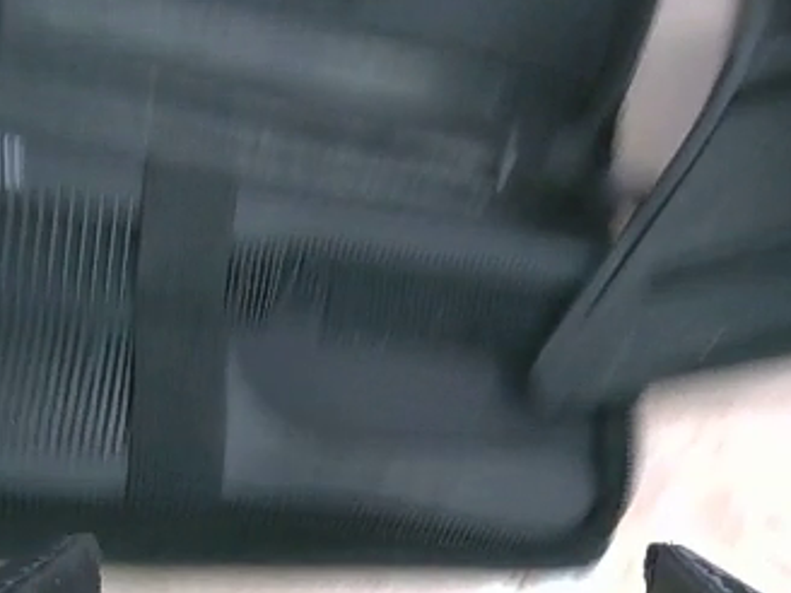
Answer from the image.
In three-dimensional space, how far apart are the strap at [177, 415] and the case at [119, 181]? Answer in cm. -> Going straight from the strap at [177, 415] to the case at [119, 181] covers 5.1 centimeters.
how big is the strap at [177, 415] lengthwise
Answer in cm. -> A ruler laid along the strap at [177, 415] would read about 7.0 centimeters.
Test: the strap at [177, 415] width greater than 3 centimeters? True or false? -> false
